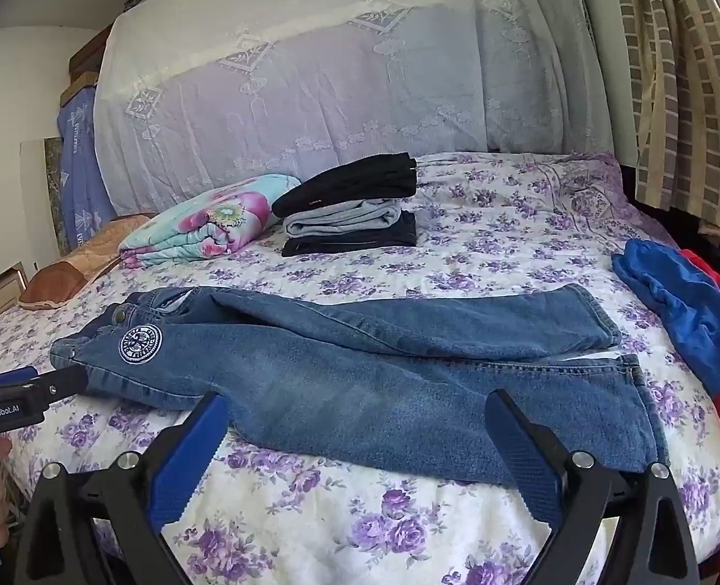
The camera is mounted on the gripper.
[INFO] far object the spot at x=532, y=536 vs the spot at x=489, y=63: The spot at x=489, y=63.
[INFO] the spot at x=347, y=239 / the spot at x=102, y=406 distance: 502 millimetres.
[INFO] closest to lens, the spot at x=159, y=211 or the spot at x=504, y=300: The spot at x=504, y=300.
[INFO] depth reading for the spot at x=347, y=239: 616 millimetres.
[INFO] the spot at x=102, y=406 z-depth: 249 millimetres.
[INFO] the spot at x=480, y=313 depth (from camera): 326 millimetres.
